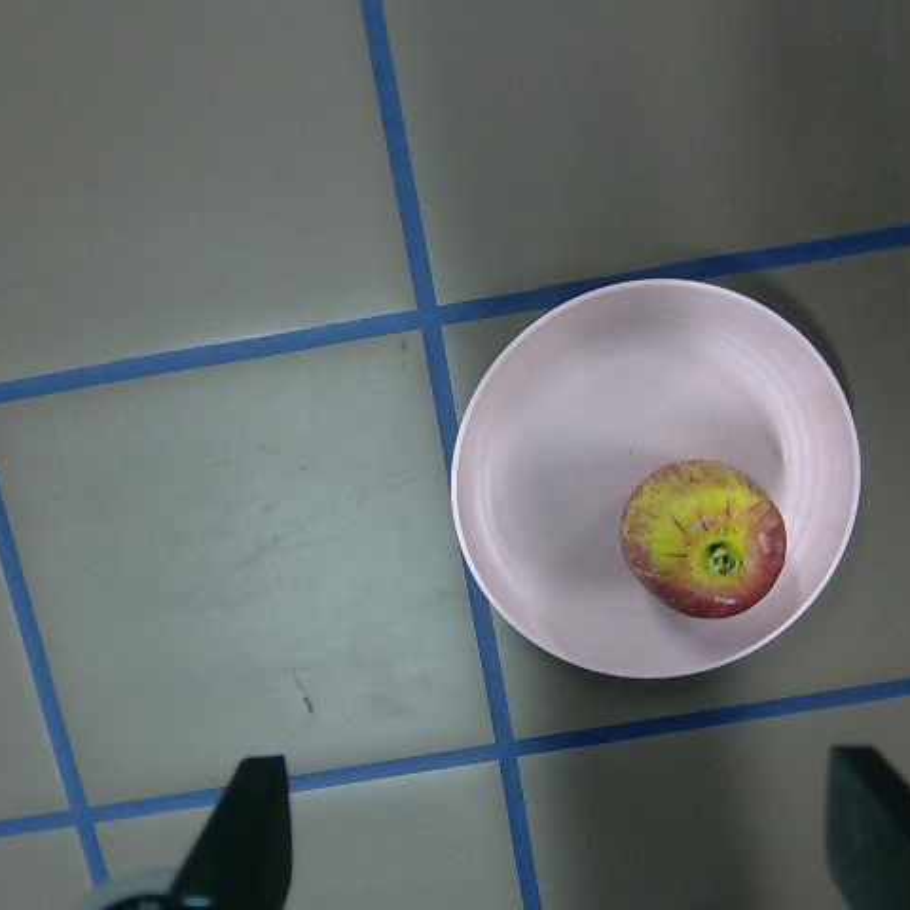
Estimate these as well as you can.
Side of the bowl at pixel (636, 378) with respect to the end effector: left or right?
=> right
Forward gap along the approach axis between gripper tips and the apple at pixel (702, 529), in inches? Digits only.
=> 8.8
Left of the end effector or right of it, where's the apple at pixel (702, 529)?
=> right
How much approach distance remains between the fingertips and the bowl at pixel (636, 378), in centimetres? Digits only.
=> 28.8
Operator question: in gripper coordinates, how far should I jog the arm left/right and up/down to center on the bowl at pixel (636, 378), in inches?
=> right: 2.5; up: 2.7
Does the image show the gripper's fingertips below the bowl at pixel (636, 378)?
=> yes
